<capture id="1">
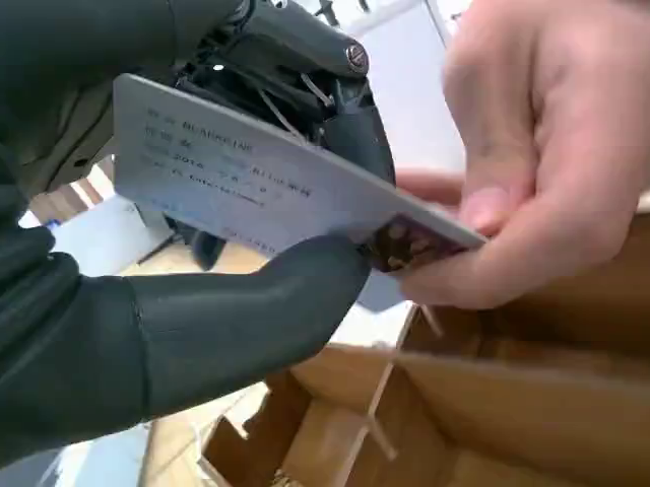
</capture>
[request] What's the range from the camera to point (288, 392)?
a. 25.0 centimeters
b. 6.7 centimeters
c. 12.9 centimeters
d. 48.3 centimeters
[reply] a.
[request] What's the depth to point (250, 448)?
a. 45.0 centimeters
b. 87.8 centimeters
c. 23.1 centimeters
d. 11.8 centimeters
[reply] c.
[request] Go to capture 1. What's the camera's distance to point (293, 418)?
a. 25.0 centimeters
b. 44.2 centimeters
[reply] a.
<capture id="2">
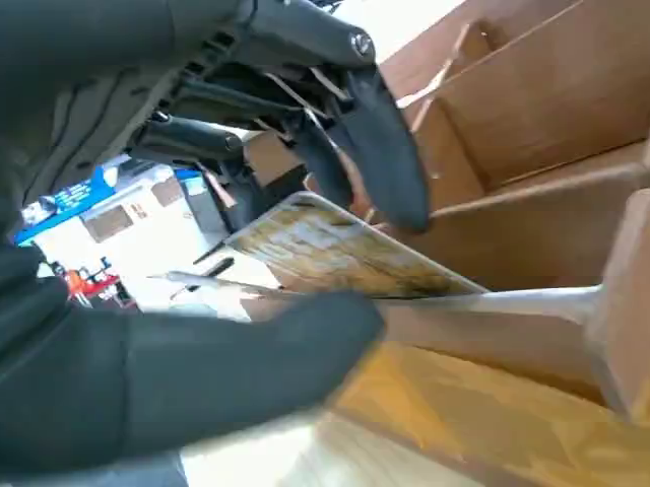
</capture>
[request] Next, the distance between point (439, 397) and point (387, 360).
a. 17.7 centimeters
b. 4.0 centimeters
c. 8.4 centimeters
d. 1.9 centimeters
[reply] d.
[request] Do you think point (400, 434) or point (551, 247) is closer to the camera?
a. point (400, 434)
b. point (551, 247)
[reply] b.
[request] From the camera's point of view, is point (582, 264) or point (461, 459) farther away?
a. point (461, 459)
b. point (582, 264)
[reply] a.
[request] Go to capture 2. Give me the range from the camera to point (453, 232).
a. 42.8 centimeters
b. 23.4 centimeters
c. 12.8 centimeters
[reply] c.
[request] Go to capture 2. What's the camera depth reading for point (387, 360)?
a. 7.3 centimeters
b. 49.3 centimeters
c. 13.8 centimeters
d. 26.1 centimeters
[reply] c.
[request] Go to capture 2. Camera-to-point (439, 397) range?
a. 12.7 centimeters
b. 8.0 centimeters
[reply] a.
